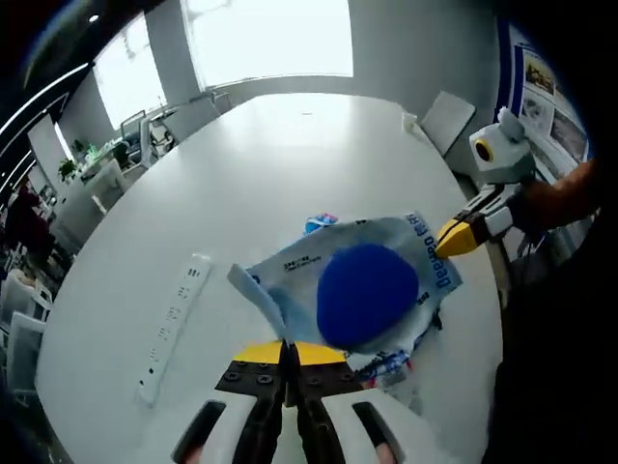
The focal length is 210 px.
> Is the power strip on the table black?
No, it's white.
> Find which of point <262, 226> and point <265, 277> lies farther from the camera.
point <262, 226>
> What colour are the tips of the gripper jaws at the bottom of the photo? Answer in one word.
Yellow
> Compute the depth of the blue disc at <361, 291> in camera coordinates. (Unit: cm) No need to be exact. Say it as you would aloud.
sixteen centimetres
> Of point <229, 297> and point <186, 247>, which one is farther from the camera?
point <186, 247>
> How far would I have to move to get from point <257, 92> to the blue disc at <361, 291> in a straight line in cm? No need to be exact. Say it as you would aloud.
two hundred twenty-seven centimetres
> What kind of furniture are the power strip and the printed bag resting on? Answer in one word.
Table
